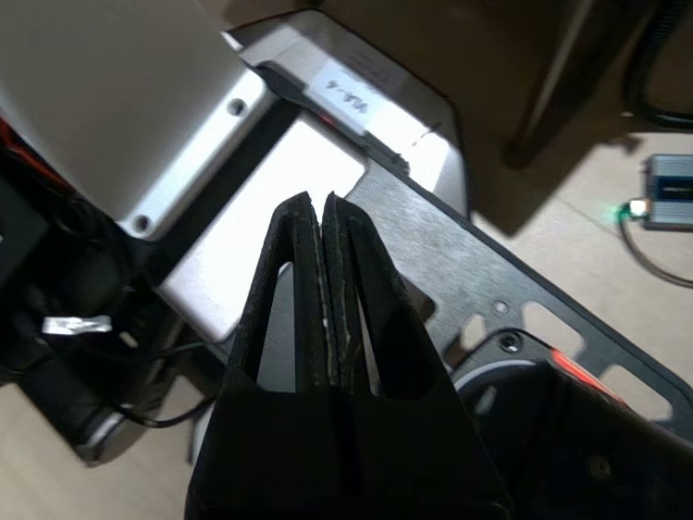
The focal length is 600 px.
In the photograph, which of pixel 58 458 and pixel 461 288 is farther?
pixel 58 458

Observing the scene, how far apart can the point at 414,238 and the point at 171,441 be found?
0.85m

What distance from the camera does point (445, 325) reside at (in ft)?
1.12

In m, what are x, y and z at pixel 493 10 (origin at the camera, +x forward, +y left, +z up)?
(1.021, -0.242, 0.420)

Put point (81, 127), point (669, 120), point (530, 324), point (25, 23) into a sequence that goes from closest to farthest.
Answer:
point (25, 23), point (81, 127), point (530, 324), point (669, 120)

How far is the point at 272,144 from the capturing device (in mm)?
362

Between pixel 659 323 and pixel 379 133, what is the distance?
0.53 metres

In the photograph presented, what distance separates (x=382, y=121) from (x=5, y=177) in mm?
507

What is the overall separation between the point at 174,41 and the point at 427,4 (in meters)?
0.85

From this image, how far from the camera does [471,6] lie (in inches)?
40.54

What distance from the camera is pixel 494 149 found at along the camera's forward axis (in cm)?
101.6

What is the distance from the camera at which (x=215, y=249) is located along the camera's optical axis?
0.35 metres

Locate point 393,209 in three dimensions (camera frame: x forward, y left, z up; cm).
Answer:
(34.9, -2.5, 2.9)

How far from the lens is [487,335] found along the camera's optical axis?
0.34m

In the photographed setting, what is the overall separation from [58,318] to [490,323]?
260mm

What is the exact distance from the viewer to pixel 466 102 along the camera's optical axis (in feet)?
3.37

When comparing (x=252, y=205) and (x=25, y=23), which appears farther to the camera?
(x=252, y=205)

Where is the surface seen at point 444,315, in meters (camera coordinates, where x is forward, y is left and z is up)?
(0.341, -0.052, -0.030)

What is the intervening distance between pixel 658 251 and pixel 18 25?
0.96 m

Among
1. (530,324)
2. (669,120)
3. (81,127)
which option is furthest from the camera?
(669,120)

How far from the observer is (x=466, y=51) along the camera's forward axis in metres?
1.03

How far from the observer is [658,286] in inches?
37.85

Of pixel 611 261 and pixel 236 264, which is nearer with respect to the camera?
pixel 236 264
